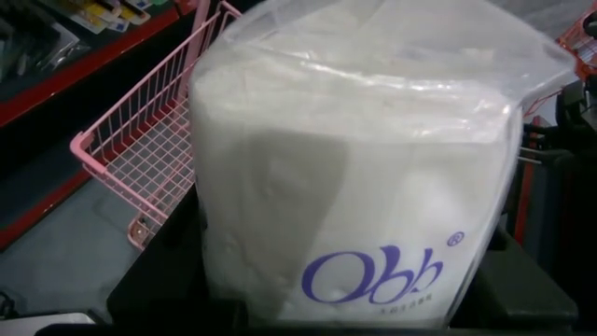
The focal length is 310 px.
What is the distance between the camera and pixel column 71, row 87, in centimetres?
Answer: 80.8 centimetres
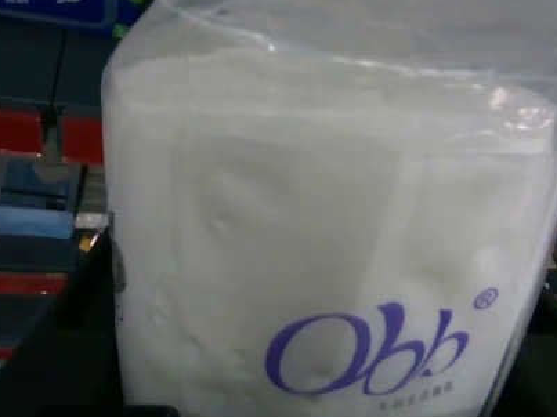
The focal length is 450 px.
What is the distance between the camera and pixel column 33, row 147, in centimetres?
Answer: 34.9 centimetres
